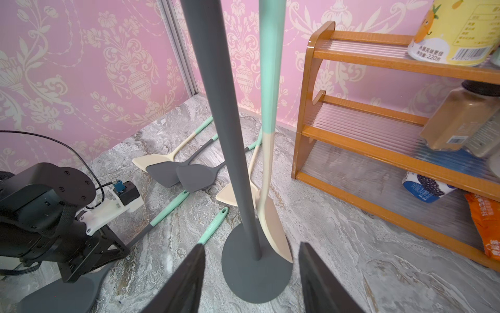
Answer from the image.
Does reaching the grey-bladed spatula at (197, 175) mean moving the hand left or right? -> Left, no doubt.
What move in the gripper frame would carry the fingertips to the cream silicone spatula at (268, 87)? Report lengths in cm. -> The gripper should go 1.0cm right, 7.3cm up and 5.5cm forward.
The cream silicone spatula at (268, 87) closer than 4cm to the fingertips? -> No.
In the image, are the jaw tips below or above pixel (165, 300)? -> The jaw tips appear above pixel (165, 300) in the image.
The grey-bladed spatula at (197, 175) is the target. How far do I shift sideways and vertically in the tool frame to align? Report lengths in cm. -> The alignment correction needed for the grey-bladed spatula at (197, 175) in the gripper's frame is 14.5cm left and 16.8cm down.
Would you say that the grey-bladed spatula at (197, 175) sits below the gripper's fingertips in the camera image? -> No.
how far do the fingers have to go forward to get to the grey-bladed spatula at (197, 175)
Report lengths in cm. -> The grey-bladed spatula at (197, 175): 32.8cm.
